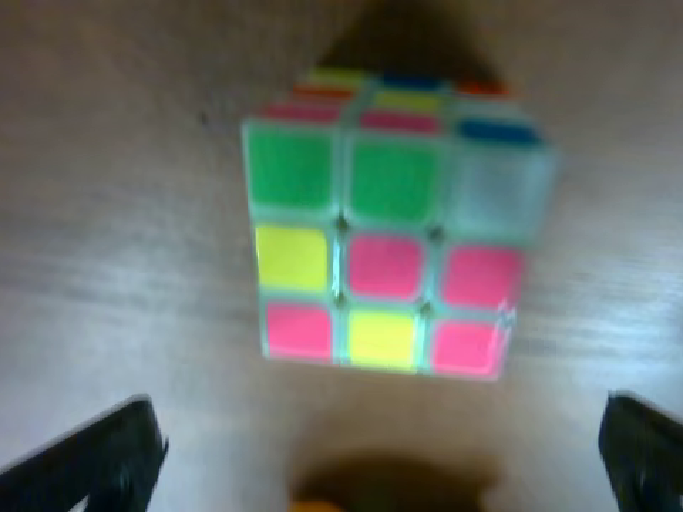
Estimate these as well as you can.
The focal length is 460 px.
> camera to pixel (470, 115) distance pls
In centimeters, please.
Close to 9.4 cm.
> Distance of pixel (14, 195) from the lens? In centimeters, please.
Maybe 16.9 cm.
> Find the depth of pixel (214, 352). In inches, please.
I'd estimate 7.6 in.
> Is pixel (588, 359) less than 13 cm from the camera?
no
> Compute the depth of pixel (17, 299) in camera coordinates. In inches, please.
About 7.7 in.
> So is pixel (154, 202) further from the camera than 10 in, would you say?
no
